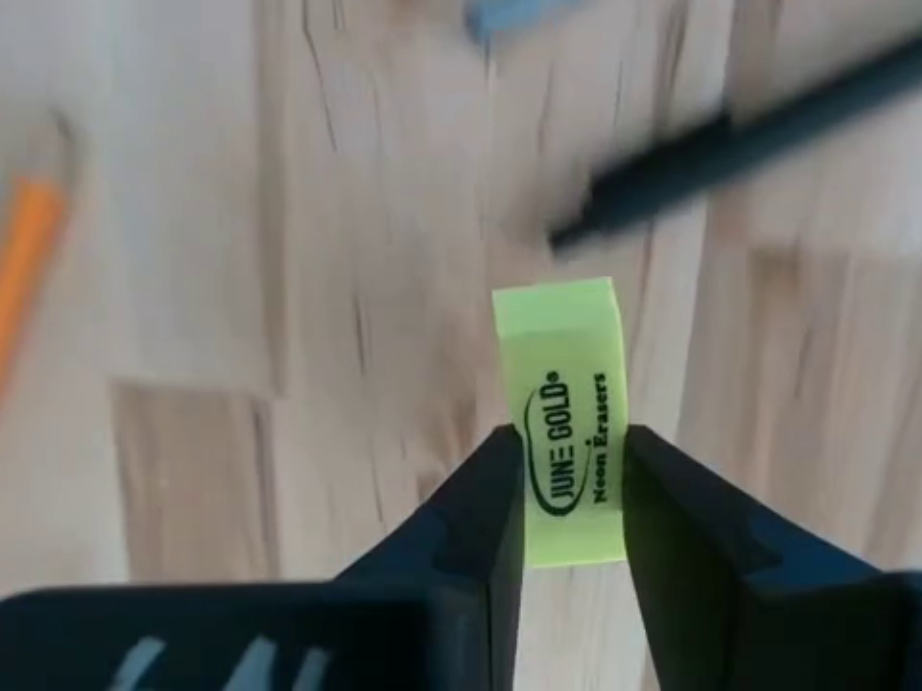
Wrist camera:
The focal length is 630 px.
How wide is the small yellow-green eraser from the gripper's point of view? Reply in plain English. My estimate is 1.8 cm.
Actual length of the small yellow-green eraser, please. Reply in plain English. About 4.7 cm.
Looking at this photo, what's the depth of the small yellow-green eraser? Reply in plain English. I'd say 9.8 cm.
